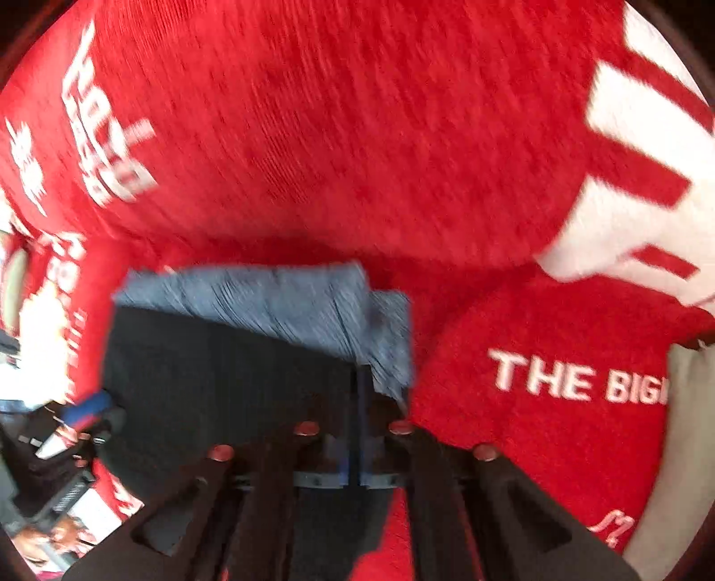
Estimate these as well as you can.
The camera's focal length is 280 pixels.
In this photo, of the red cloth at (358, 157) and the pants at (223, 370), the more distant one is the pants.
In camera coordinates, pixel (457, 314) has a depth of 7.3 inches.
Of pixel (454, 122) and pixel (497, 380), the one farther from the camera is pixel (497, 380).
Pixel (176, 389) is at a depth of 5.3 inches.
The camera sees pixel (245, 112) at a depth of 3.1 inches.
